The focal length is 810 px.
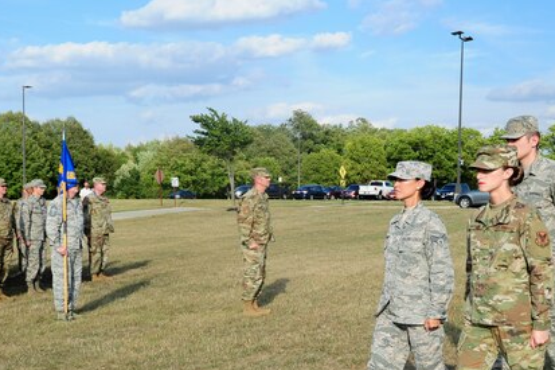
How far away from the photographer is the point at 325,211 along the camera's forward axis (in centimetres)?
4668

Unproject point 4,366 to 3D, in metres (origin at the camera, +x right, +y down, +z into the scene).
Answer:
(-2.87, 1.92, 8.75)

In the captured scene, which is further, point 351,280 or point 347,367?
point 351,280

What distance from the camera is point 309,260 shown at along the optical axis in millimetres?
20608

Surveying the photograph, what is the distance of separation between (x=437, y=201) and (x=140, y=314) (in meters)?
51.3

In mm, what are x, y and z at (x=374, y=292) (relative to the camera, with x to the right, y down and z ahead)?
(1674, 1860, 13839)

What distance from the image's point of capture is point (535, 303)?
4.48 meters

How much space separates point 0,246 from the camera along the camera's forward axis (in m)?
14.3

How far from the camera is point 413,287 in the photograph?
530 cm

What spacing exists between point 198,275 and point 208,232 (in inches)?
605

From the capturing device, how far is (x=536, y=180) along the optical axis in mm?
5878

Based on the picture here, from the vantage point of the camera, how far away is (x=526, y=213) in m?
4.55

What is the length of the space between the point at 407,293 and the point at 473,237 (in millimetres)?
813

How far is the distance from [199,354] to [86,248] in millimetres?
10105

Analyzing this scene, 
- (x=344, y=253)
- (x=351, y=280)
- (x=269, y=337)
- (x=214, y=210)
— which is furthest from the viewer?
(x=214, y=210)

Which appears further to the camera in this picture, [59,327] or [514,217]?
[59,327]

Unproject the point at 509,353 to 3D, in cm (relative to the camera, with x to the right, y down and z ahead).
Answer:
(132, 95, 448)

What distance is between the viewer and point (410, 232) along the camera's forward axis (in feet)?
17.6

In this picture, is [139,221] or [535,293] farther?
[139,221]

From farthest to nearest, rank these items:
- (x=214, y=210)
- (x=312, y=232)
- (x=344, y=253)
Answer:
1. (x=214, y=210)
2. (x=312, y=232)
3. (x=344, y=253)

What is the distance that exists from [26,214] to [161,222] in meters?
23.8

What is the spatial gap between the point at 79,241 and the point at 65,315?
3.94 ft

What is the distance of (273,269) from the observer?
18.6m
